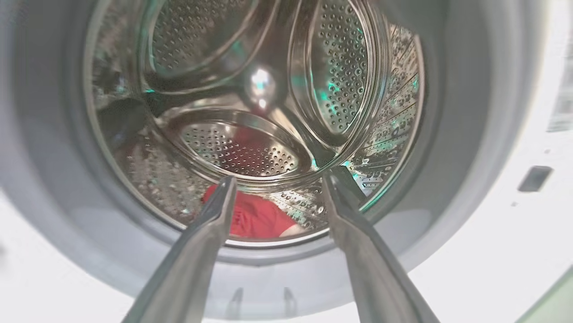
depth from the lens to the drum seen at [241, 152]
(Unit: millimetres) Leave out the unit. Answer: 558
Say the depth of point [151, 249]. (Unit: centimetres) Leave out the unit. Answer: 20.7
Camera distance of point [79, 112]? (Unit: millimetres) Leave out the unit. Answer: 166
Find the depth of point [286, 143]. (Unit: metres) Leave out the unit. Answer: 0.557
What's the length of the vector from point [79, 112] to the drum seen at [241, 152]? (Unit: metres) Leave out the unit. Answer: 0.396
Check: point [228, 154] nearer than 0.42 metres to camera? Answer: no
